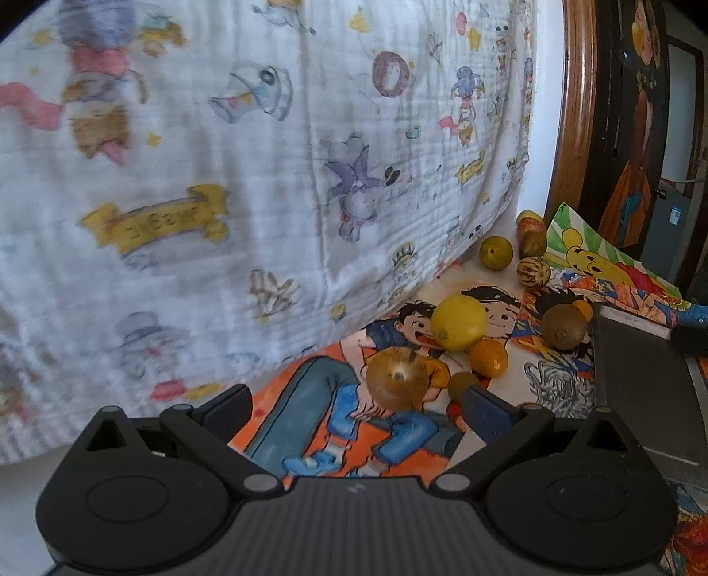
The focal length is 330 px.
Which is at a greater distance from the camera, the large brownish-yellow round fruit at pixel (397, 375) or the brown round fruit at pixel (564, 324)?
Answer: The brown round fruit.
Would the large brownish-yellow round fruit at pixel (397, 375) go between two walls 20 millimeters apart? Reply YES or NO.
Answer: NO
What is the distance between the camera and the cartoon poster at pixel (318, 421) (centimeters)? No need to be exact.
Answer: The camera is 24 centimeters from the cartoon poster at pixel (318, 421).
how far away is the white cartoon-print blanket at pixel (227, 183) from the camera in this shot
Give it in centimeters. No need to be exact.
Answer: It's 15 centimeters away.
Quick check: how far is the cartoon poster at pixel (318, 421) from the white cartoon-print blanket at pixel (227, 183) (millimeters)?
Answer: Looks like 177 millimeters.
